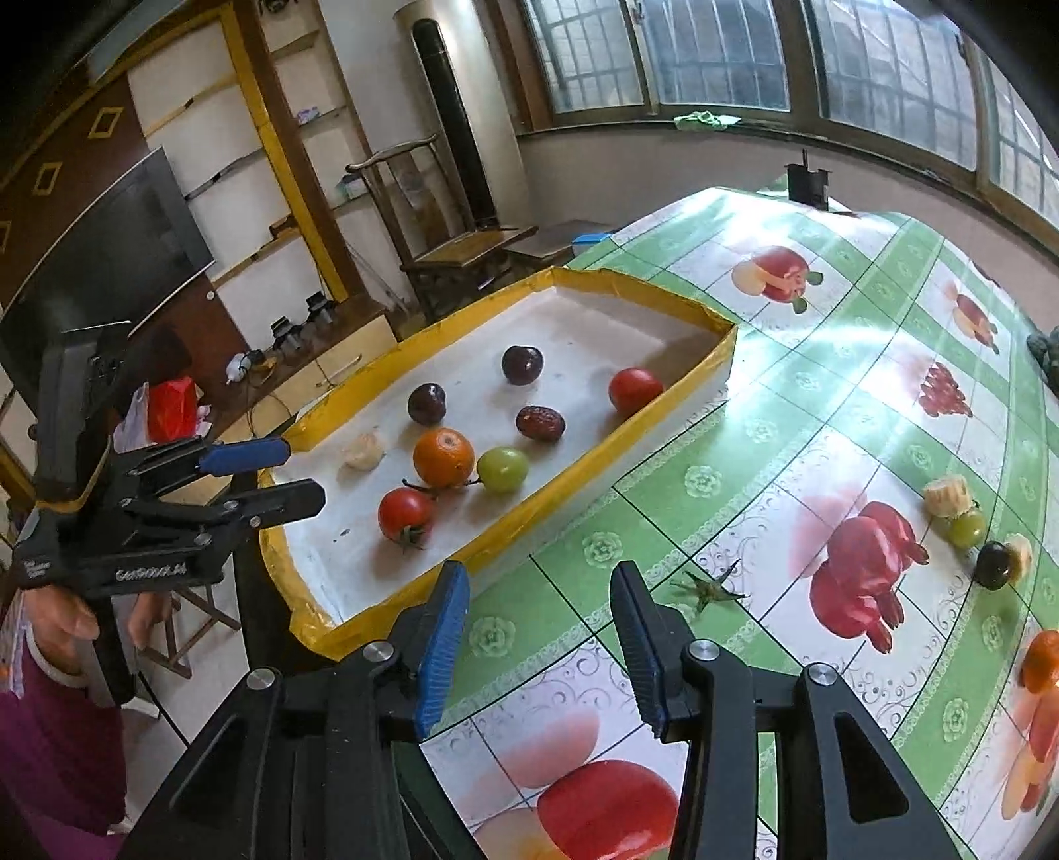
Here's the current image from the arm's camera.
Q1. The red tomato near (634,386) doesn't move. Which way, right or left, does the orange near (443,458) need to travel in the image to reach it?
A1. right

Q2. Does the orange near (443,458) have a width below 0.68 inches?
A2. no

Q3. Is a gripper opening of 2 inches too small to fit around the green grape near (502,467)?
A3. no

